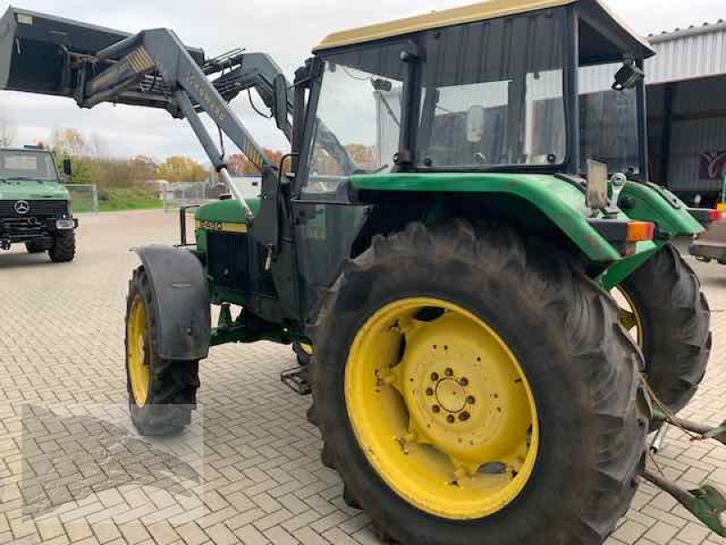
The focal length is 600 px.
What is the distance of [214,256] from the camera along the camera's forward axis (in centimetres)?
462

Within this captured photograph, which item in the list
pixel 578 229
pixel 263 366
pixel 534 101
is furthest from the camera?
pixel 263 366

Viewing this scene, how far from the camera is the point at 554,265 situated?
222 centimetres

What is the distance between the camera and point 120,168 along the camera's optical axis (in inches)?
1596

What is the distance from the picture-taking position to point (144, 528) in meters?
2.80

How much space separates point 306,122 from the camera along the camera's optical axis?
3283mm

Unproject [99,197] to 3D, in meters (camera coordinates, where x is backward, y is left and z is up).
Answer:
(-35.03, 15.49, 4.40)

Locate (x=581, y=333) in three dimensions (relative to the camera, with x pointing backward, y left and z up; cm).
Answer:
(-208, -76, -21)

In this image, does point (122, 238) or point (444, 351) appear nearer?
point (444, 351)

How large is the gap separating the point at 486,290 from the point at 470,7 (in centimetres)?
131

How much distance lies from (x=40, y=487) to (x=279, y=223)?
193 centimetres

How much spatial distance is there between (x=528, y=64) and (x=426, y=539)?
2.03 m

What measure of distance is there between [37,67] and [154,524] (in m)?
4.18

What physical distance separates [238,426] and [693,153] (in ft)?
66.0

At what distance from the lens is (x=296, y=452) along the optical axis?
11.8ft

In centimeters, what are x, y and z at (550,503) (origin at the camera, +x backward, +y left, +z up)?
(-209, -66, -81)

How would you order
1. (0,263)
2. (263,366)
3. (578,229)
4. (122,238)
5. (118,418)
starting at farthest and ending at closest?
(122,238)
(0,263)
(263,366)
(118,418)
(578,229)

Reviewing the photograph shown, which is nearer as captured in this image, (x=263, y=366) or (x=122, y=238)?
(x=263, y=366)

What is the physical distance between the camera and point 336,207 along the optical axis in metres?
3.29

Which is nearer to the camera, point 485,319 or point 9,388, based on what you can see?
point 485,319

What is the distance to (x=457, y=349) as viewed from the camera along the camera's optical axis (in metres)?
2.55

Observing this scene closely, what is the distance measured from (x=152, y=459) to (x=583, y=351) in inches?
103

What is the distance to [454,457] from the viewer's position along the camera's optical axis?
8.61ft
